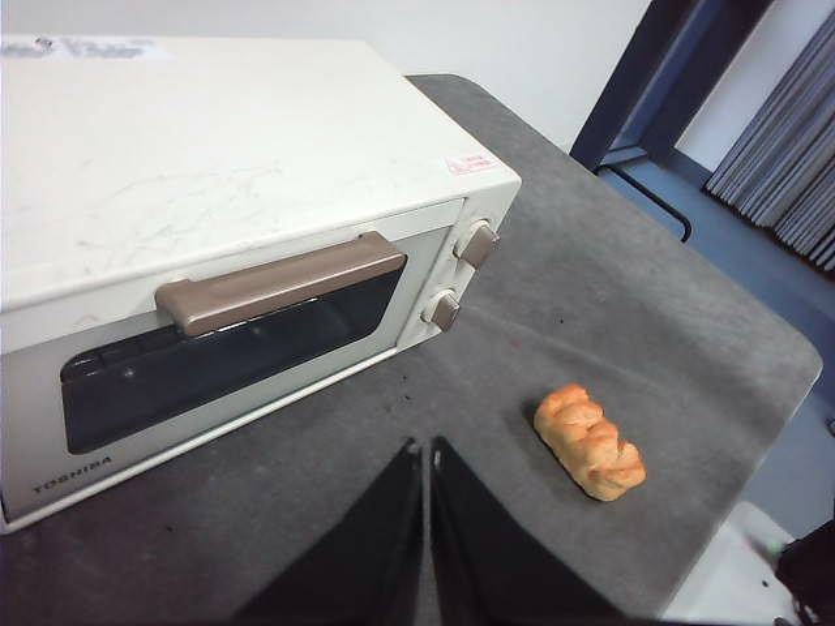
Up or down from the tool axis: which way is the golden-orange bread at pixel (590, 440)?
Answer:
down
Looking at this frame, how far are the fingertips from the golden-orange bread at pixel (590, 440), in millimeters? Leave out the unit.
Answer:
415
